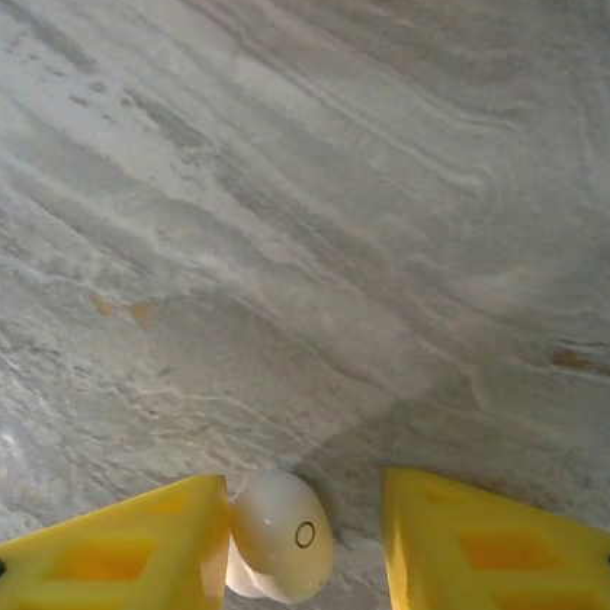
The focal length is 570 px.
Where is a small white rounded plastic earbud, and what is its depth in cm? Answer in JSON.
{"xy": [279, 559], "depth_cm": 9.2}
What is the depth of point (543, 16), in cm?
6.5
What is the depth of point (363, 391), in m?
0.089
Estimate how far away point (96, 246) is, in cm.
9.5
